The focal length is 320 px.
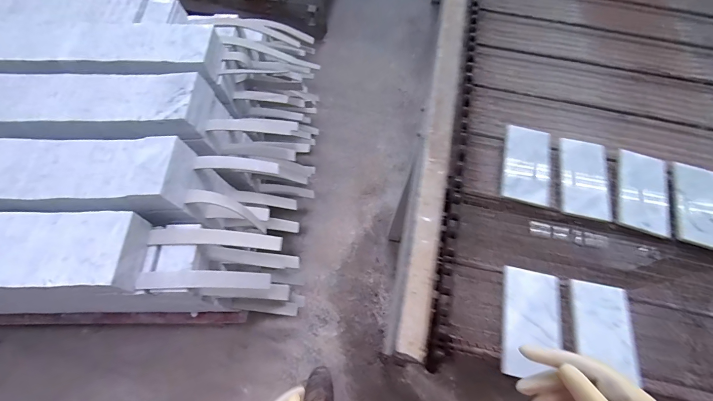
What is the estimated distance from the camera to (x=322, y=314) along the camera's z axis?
1.212m

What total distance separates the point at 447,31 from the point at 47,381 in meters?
1.707

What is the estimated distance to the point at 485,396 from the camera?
1.082 m

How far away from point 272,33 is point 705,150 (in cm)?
135.2

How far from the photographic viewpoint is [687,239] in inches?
22.29

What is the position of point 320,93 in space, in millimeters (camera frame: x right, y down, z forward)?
(-200, -598, 1793)

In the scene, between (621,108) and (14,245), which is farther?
(621,108)

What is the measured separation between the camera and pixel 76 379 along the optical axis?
1.113 metres

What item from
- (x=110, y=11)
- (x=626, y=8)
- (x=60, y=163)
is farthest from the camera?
(x=626, y=8)

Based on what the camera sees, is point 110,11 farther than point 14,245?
Yes

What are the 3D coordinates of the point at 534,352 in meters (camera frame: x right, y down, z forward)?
(0.190, 0.163, 0.341)

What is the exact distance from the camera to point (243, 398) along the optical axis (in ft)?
3.613

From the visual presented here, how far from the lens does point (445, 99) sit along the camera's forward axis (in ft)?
2.188

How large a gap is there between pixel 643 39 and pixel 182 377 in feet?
6.176

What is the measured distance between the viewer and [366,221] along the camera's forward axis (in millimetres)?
1394

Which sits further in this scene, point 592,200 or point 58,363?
point 58,363

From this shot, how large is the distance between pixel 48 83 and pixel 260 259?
72.2cm

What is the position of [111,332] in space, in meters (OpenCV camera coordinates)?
(-0.874, 0.471, 1.141)

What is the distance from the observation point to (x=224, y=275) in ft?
2.415

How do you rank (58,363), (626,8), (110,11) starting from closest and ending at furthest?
(110,11), (58,363), (626,8)

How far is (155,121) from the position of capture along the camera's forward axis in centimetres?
80.4

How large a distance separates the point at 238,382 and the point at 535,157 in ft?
3.797

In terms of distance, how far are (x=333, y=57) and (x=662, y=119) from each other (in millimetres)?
1611
